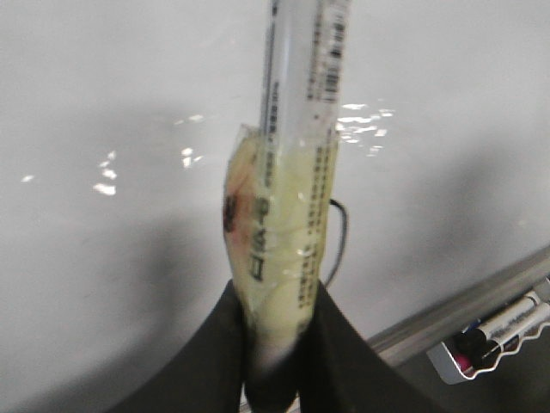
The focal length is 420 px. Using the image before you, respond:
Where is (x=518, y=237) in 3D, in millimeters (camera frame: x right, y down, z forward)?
(151, 30, 265)

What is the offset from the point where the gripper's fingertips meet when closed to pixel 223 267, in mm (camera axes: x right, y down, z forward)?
(-18, -5, 38)

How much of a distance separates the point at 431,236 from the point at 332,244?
0.215ft

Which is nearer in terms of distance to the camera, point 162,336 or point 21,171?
point 21,171

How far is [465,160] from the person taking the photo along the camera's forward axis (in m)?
0.22

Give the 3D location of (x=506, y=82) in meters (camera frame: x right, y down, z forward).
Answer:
(0.125, -0.058, 0.232)

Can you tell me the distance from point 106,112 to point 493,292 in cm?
23.8

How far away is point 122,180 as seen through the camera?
13.0 cm

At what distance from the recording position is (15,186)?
0.12m

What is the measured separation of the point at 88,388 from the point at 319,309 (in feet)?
0.29

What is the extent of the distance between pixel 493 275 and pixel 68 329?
0.23 metres

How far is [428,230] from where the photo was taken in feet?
0.71

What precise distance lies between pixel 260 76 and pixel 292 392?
0.10 metres

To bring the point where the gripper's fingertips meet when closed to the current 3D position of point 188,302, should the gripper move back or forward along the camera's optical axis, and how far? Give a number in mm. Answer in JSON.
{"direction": "forward", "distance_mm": 33}

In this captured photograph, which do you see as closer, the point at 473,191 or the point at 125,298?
the point at 125,298

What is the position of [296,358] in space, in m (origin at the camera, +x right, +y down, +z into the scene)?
(0.005, 0.038, 0.096)

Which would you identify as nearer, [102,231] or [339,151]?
[102,231]

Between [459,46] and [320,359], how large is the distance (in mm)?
182

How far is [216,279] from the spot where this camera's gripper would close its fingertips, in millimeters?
43

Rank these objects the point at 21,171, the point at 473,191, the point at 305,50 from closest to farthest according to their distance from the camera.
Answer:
the point at 305,50 < the point at 21,171 < the point at 473,191

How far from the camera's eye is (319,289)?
0.10m

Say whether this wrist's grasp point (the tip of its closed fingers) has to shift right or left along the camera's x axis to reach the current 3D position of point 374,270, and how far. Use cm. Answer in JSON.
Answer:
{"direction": "right", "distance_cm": 4.7}

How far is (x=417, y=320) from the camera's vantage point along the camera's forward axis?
22.2cm

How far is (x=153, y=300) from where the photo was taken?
14.2 centimetres

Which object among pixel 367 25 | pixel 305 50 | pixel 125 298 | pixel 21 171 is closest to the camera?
pixel 305 50

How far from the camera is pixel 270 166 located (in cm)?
8.4

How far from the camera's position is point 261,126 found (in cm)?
8.7
